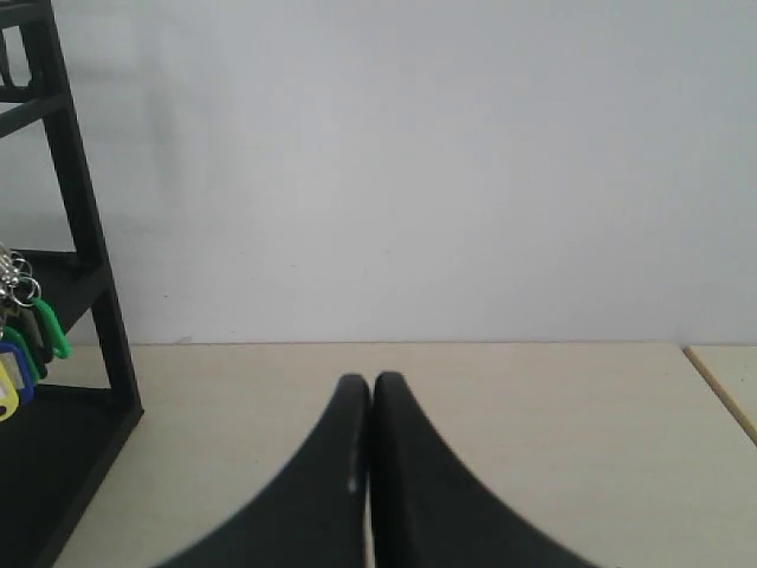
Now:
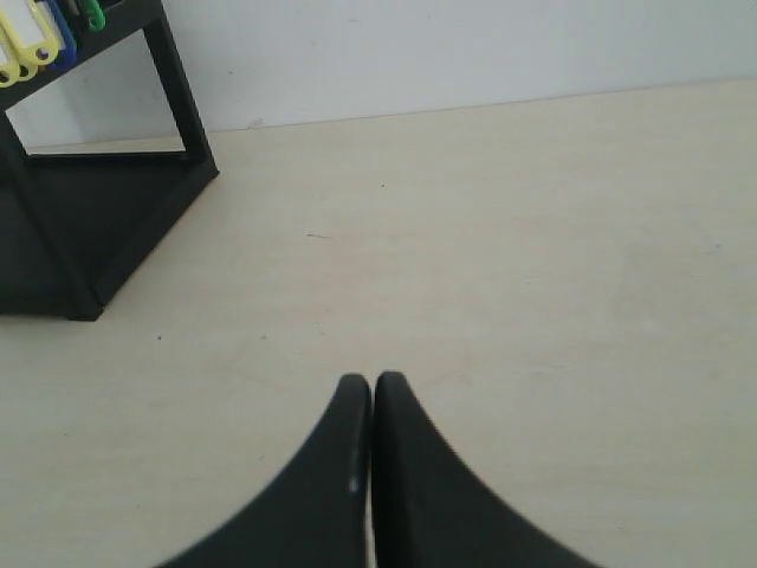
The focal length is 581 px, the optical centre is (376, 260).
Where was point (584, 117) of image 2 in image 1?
[498, 367]
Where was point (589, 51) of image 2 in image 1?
[501, 305]
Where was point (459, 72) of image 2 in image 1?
[388, 312]
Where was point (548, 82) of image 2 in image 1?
[465, 325]
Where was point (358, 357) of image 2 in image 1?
out of view
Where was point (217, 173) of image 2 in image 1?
[142, 412]
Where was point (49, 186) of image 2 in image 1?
out of view
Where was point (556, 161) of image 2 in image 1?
[477, 426]
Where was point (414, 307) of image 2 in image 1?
out of view
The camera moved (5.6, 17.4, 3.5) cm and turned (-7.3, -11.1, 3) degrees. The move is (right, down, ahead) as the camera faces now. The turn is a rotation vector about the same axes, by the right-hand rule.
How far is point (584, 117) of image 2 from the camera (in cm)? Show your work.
Same point in image 1: (498, 367)
Lens distortion: small
Without the rotation = (498, 367) rotated by (7.3, 11.1, -3) degrees = (623, 286)
Disparity in y = 286 - 117 = 169 px
Pixels from centre = 286 - 260 = 26 px
Depth = (focal length * move down - pixels from centre * move ahead) / disparity = (581 * 17.4 - 26 * 3.5) / 169 = (10109.4 - 91) / 169 = 10018.4 / 169 = 59.3 cm
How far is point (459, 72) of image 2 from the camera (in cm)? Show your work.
Same point in image 1: (388, 312)
Lens distortion: small
Without the rotation = (388, 312) rotated by (7.3, 11.1, -3) degrees = (503, 234)
Disparity in y = 234 - 72 = 162 px
Pixels from centre = 234 - 260 = -26 px
Depth = (focal length * move down - pixels from centre * move ahead) / disparity = (581 * 17.4 - (-26) * 3.5) / 162 = (10109.4 - (-91)) / 162 = 10200.4 / 162 = 63.0 cm
